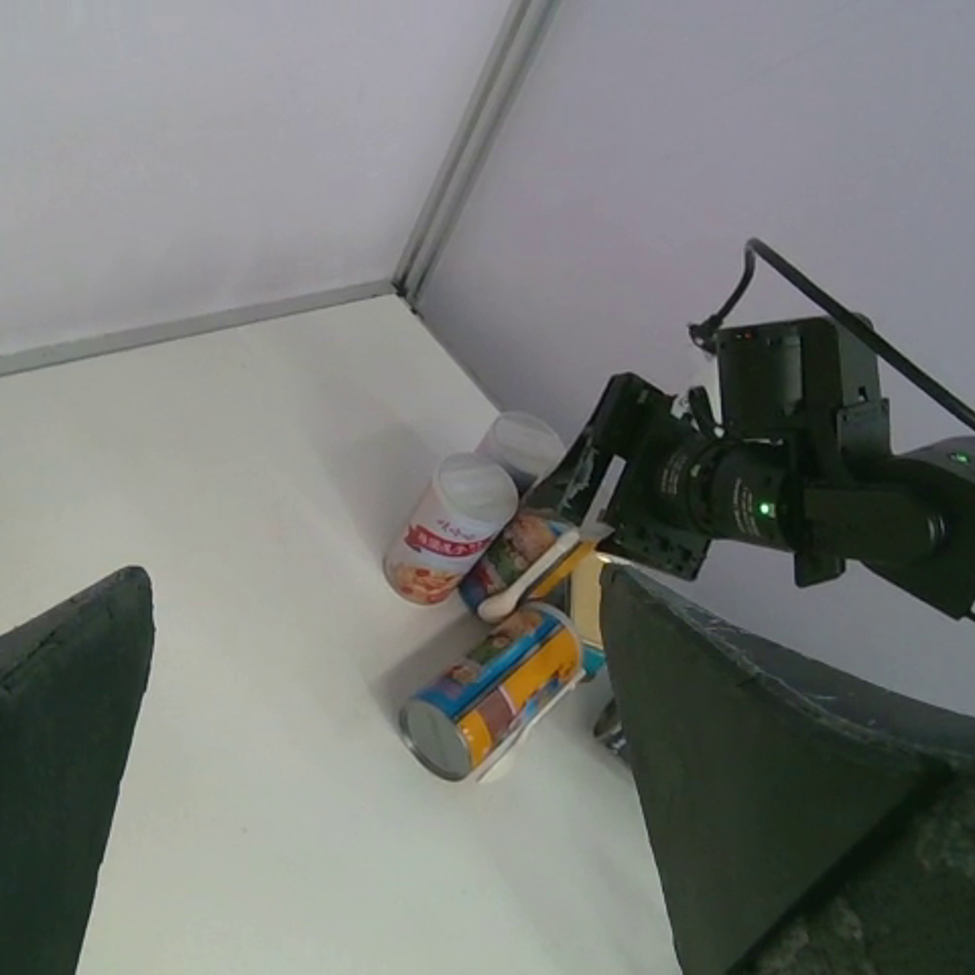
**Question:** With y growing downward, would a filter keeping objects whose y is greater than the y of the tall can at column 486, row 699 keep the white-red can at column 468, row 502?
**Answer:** No

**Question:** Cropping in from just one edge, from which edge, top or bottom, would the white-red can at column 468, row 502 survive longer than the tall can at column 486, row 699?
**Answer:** Bottom

